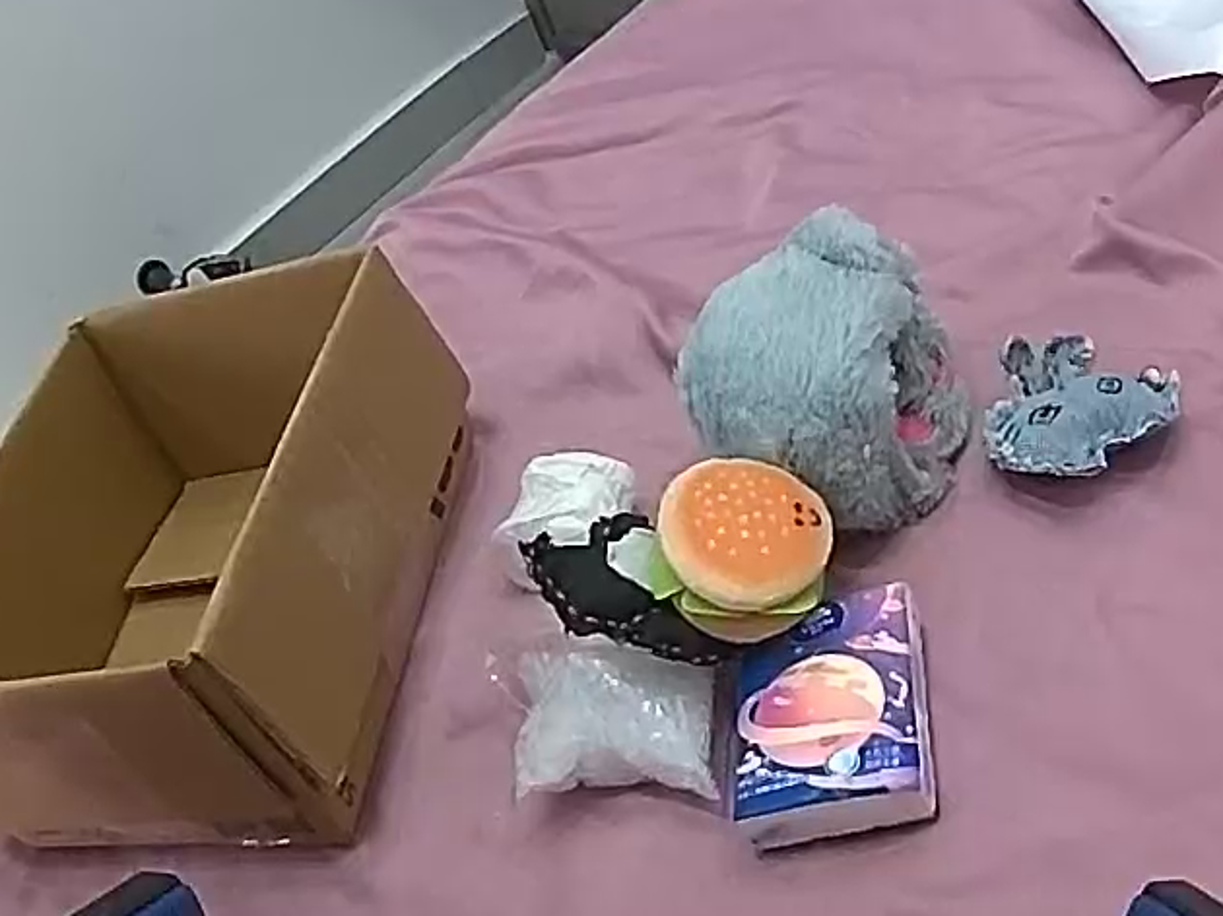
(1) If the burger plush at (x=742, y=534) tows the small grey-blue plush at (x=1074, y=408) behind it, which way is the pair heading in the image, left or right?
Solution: left
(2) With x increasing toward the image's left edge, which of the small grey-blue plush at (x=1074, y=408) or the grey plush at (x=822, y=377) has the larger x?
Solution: the grey plush
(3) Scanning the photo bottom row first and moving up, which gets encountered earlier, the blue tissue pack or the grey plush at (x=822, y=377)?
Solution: the blue tissue pack
